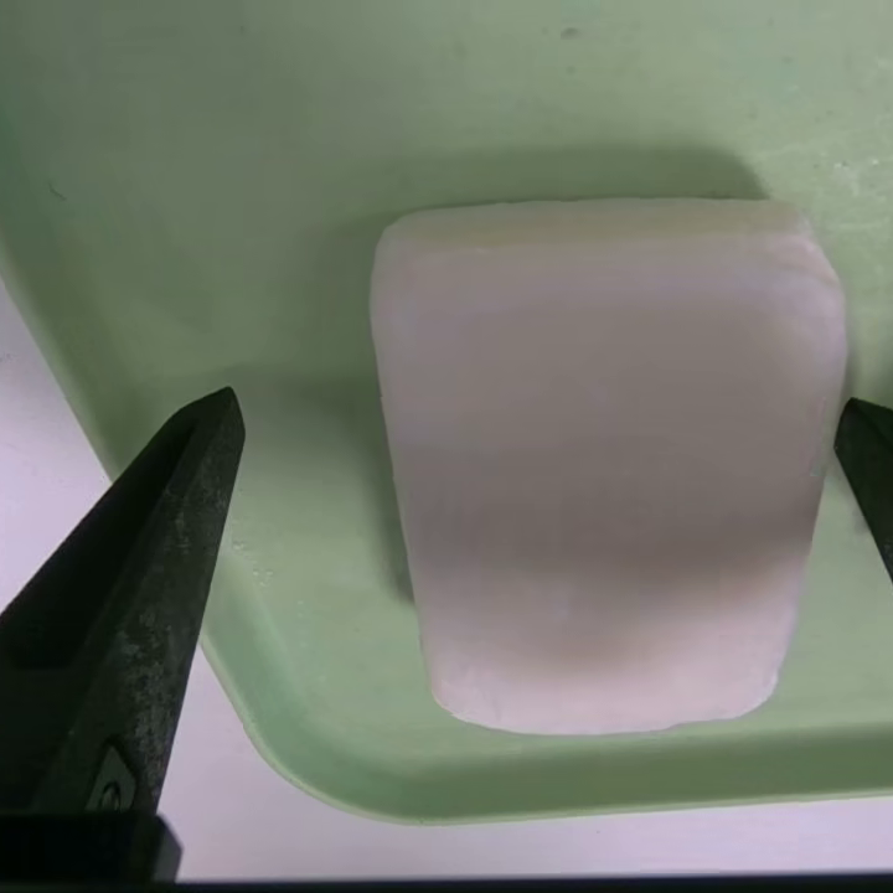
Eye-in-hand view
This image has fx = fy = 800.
Operator: Tell me how wide the white soap bar at column 610, row 333 is.
A) 5.8 cm
B) 9.2 cm
Robot: A)
Operator: What's the z-distance of the white soap bar at column 610, row 333 from the camera?
A) 6.6 cm
B) 4.5 cm
C) 9.6 cm
Robot: C)
